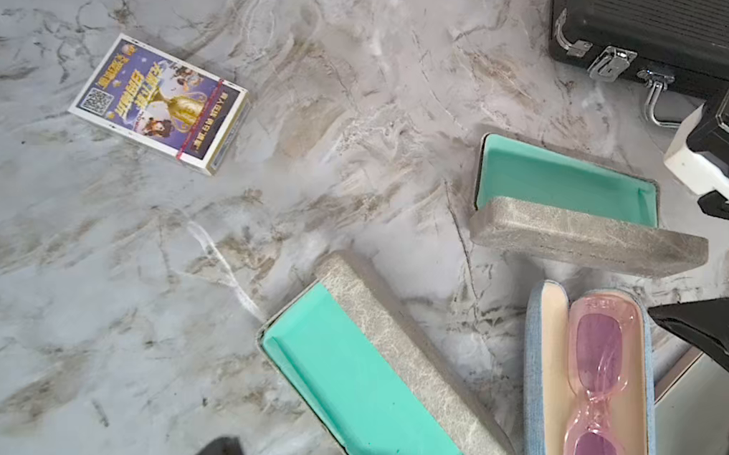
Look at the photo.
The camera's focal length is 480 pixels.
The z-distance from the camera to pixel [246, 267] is 36.0 centimeters.
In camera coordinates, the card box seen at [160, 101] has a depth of 35.9 centimeters.
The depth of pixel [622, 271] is 34.0 centimeters.
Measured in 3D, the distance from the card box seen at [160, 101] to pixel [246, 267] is 11.8 centimeters.
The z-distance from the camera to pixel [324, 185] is 37.2 centimeters.
